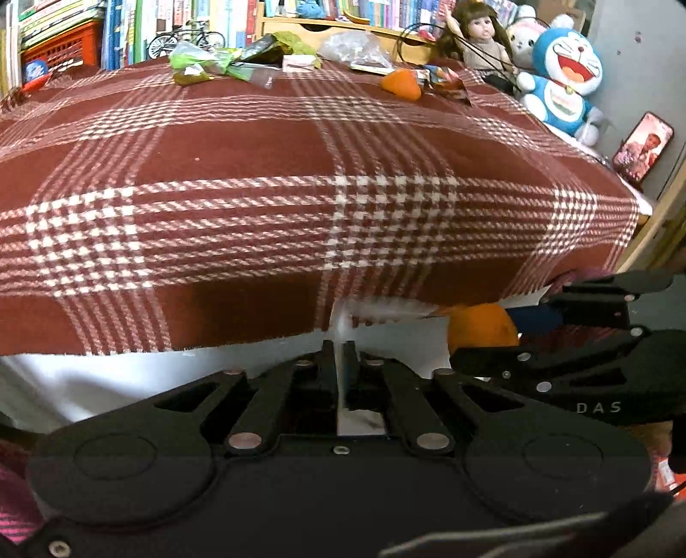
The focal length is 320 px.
The surface at x=106, y=316 from the surface at x=239, y=86, distance? Measure in m. Reply in plain English. -> Somewhere around 0.268 meters.
How far back from the lens is the surface at x=106, y=316? Measure in m. Reply in plain English. -> Roughly 0.192 meters from the viewpoint.
Quick one: depth of the surface at x=336, y=147? Measure in m. Reply in plain English. -> Roughly 0.203 meters.
I'd like the distance from the camera to the surface at x=168, y=217. Measure in m. Reply in plain English. -> Close to 0.163 meters.
